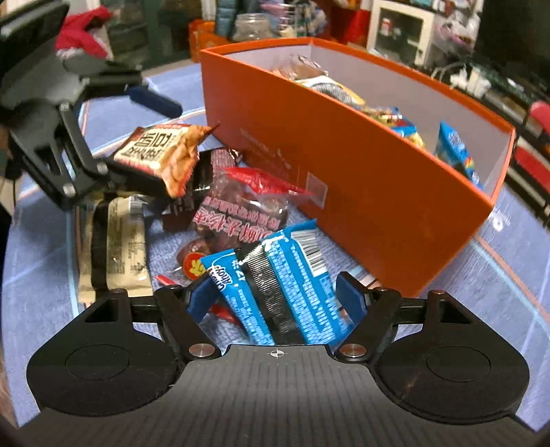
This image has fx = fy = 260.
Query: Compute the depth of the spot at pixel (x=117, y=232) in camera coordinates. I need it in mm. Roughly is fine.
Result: 163 mm
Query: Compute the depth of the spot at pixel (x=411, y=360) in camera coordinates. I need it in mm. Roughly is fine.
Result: 47 mm
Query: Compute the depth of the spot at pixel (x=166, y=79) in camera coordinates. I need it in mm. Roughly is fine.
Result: 450 mm
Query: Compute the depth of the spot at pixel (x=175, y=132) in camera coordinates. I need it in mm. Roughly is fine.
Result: 204 mm
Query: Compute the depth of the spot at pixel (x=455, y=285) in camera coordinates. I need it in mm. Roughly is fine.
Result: 167 mm
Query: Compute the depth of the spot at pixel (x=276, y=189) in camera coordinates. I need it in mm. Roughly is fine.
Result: 182 mm
